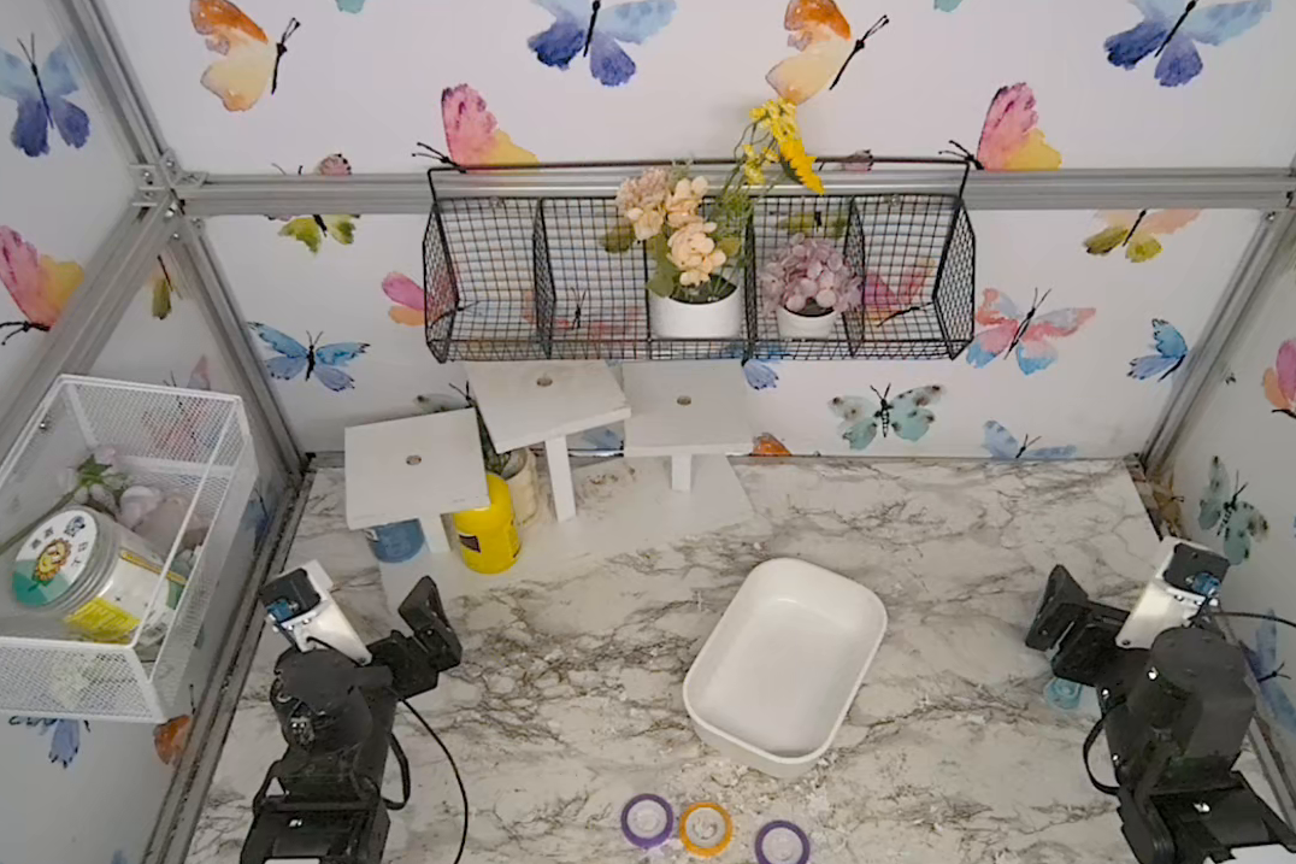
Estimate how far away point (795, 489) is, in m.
1.211
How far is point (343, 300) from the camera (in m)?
1.075
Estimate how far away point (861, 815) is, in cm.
92.2
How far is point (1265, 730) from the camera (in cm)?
101.6
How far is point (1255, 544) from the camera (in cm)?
107.4
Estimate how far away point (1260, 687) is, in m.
1.061
